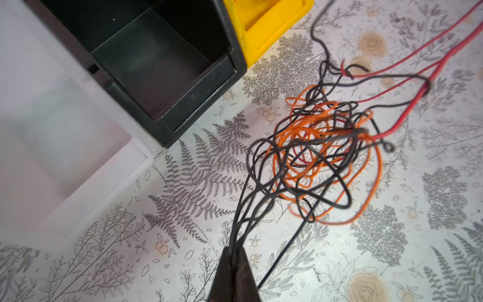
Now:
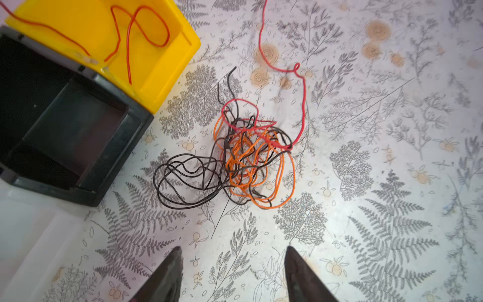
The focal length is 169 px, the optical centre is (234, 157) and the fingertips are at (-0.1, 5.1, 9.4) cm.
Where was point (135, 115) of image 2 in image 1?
[233, 61]
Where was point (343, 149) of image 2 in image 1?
[439, 173]
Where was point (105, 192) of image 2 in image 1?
[179, 136]
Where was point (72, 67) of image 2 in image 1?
out of view
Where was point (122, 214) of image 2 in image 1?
[184, 166]
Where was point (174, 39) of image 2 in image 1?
out of view
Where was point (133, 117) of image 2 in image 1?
[231, 62]
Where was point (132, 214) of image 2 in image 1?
[195, 169]
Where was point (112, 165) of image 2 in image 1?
[195, 109]
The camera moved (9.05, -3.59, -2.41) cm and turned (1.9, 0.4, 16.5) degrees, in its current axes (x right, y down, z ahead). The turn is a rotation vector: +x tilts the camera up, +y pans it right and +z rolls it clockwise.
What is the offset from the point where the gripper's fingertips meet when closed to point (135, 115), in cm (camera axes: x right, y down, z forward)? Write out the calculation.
In image 1: (233, 61)
Lens distortion: small
Without the rotation = (233, 61) rotated by (-1.9, -0.4, -16.5) degrees = (206, 72)
Parallax in x = 206 - 135 = 71 px
Pixels from centre = 206 - 234 = -28 px
Depth = (focal length * move right - pixels from centre * move ahead) / parallax = (169 * 9.05 - (-28) * (-2.41)) / 71 = (1529.45 - 67.48) / 71 = 1461.97 / 71 = 20.6 cm
Right of the camera ≈ -12.0 cm
Down from the camera ≈ -4.8 cm
Offset = (right, down, depth) - fingertips = (-12.0, -4.8, 20.6) - (-0.1, 5.1, 9.4) = (-11.9, -9.9, 11.2) cm
Between the fingers? no
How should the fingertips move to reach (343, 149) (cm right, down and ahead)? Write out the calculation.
In image 1: (439, 173)
Lens distortion: small
Without the rotation = (439, 173) rotated by (-1.9, -0.4, -16.5) degrees = (433, 120)
Parallax in x = 433 - 343 = 90 px
Pixels from centre = 433 - 234 = 199 px
Depth = (focal length * move right - pixels from centre * move ahead) / parallax = (169 * 9.05 - 199 * (-2.41)) / 90 = (1529.45 - (-479.59)) / 90 = 2009.04 / 90 = 22.3 cm
Right of the camera = (x - centre x) * depth / focal length = (343 - 234) * 22.3 / 169 = 14.4 cm
Down from the camera = (y - centre y) * depth / focal length = (149 - 157) * 22.3 / 169 = -1.1 cm
Offset = (right, down, depth) - fingertips = (14.4, -1.1, 22.3) - (-0.1, 5.1, 9.4) = (14.5, -6.2, 12.9) cm
Between the fingers? no
